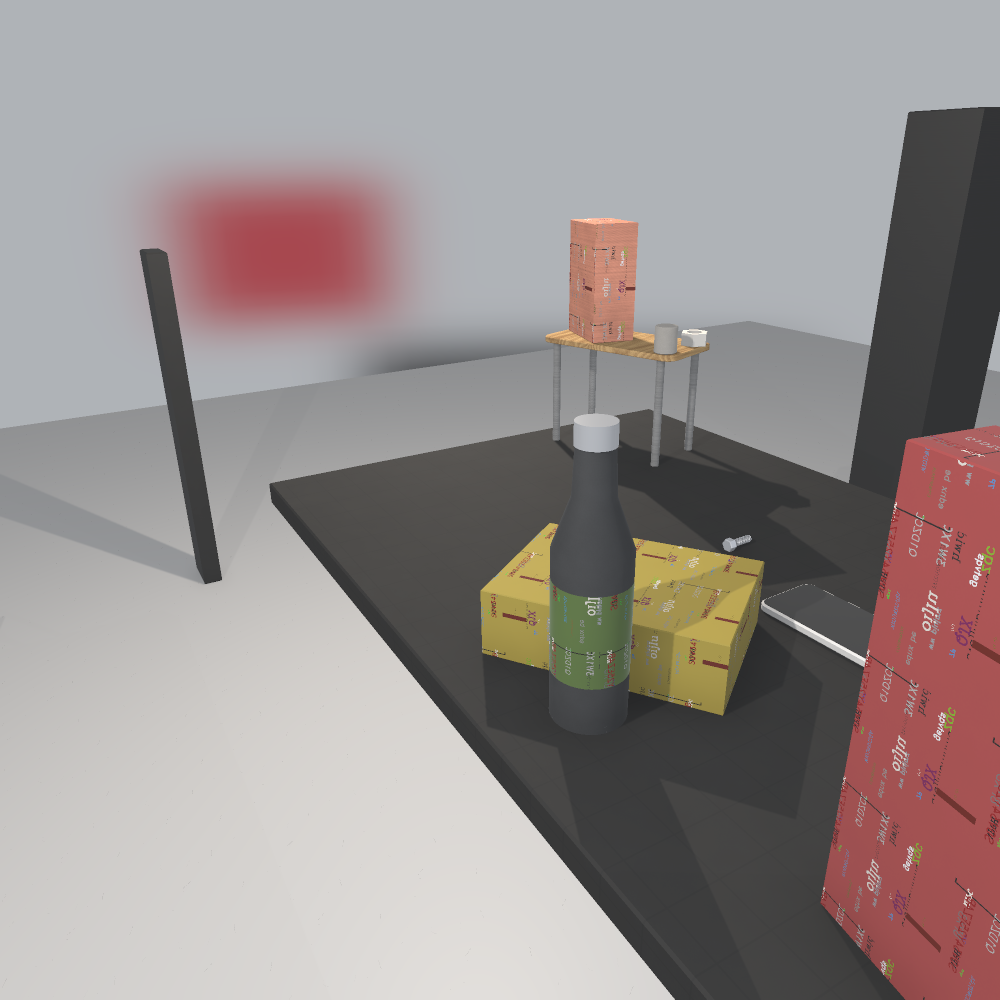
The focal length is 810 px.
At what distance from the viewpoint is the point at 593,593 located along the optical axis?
0.549 m

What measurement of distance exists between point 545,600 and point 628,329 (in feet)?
1.906

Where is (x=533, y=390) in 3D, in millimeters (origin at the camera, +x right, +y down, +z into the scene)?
(195, -639, 4734)

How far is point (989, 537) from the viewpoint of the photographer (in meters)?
0.320

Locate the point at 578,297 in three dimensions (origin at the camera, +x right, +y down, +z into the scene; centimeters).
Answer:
(11.1, -28.6, 114.8)

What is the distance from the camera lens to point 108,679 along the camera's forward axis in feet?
7.010

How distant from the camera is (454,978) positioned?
1.339 metres

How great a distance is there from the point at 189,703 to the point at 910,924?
1.935 meters

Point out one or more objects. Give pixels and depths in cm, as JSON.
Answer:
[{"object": "bottle", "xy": [591, 589], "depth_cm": 54.8}, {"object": "nut", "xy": [694, 338], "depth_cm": 107.8}]

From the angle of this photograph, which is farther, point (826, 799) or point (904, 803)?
point (826, 799)

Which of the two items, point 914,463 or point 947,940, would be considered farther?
point 947,940

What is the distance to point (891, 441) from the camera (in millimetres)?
2891

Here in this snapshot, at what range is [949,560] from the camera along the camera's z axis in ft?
1.114

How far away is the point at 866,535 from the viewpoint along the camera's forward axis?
35.34 inches

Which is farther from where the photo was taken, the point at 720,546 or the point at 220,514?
the point at 220,514

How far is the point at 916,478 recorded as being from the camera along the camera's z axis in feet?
1.146

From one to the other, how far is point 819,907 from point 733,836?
0.063m

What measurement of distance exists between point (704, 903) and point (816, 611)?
34.8 cm
